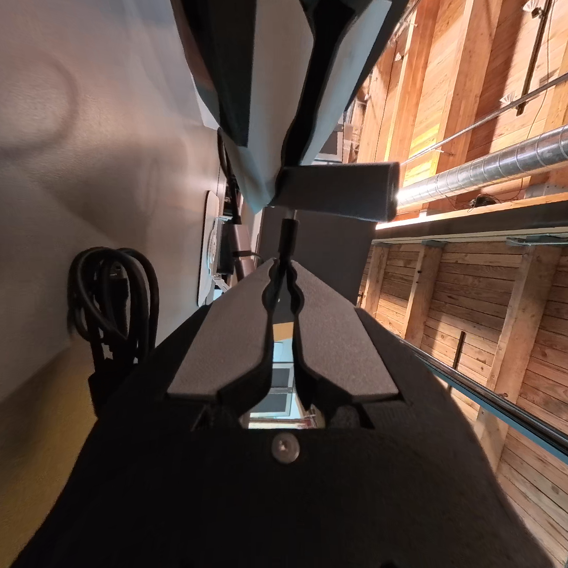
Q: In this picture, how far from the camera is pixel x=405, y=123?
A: ~419.6 cm
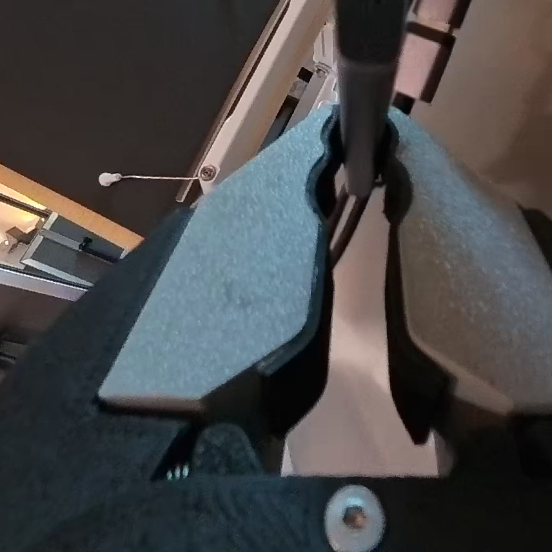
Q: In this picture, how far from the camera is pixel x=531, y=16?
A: ~22.2 cm
